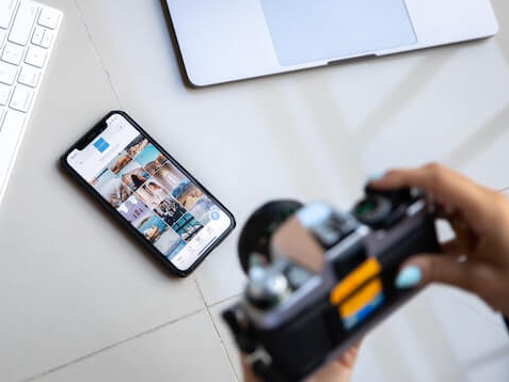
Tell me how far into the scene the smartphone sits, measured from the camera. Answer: approximately 74.9cm
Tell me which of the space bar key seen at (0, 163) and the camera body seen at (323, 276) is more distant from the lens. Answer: the space bar key
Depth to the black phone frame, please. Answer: approximately 73.4cm
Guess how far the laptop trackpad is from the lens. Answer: approximately 82.0cm
